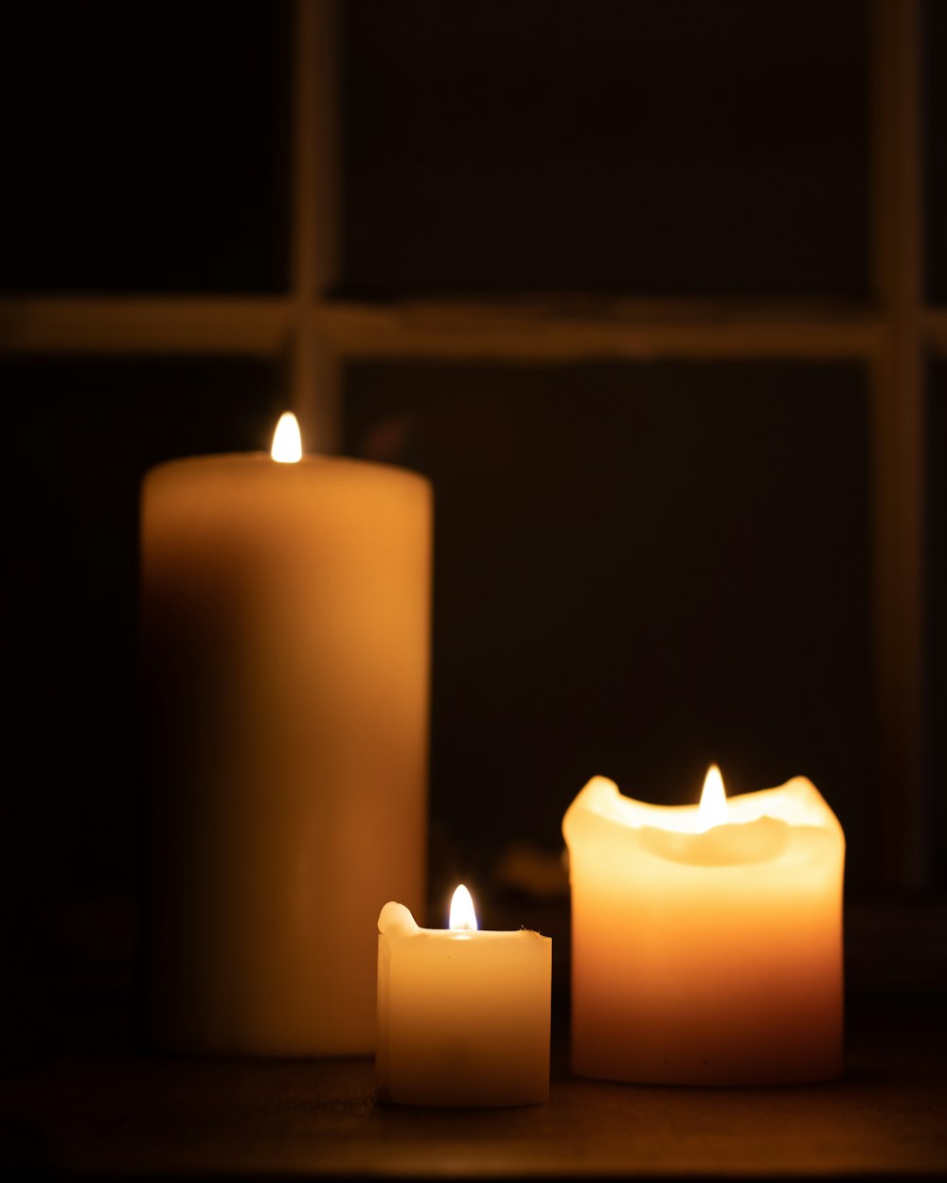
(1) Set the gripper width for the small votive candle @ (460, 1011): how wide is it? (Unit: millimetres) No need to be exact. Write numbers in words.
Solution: forty-two millimetres
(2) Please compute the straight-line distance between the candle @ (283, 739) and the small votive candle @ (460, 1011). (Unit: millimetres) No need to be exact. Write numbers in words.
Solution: ninety-seven millimetres
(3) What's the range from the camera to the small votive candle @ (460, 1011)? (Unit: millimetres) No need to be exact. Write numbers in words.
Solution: five hundred sixteen millimetres
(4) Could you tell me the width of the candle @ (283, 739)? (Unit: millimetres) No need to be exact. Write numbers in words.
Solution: seventy millimetres
